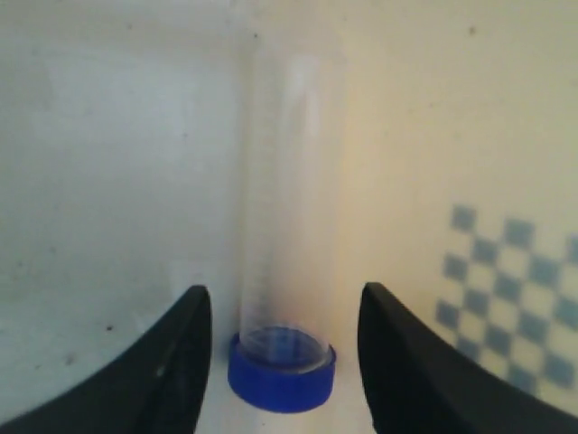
For a straight-on approach to the blue cap, shift the end effector zero centimetres to the left and three centimetres down.
